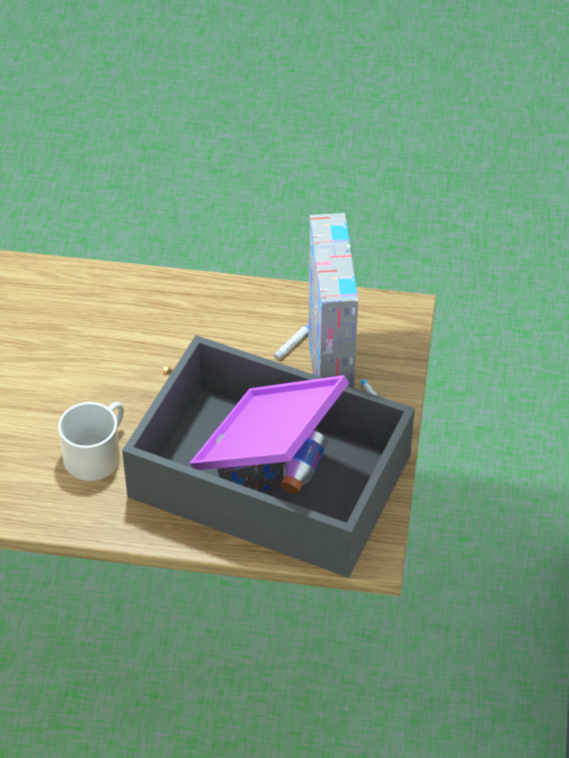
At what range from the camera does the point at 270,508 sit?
8.848ft

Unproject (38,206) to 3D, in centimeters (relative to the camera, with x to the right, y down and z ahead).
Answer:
(-58.6, -41.0, 427.2)

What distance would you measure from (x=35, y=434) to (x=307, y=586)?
2.792 ft

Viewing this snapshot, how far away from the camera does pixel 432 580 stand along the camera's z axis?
140.96 inches

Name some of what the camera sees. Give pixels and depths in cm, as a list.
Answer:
- bottle (304, 463): 274.7 cm
- tray (270, 423): 277.4 cm

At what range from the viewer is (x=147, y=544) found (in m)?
2.784

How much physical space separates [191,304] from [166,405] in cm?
32.3

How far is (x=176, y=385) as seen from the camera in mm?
2857

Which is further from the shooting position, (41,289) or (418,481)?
(418,481)

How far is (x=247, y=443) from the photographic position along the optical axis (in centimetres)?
276.0

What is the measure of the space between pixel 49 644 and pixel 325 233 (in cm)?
112.4

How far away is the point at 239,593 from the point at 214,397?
708 millimetres

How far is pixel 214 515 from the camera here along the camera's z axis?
2.775 metres

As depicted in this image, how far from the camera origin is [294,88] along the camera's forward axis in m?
4.553

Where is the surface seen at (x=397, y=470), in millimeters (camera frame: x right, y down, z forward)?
(178, 144, 2834)

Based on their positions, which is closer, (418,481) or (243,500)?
(243,500)

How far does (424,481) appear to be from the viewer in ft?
12.276
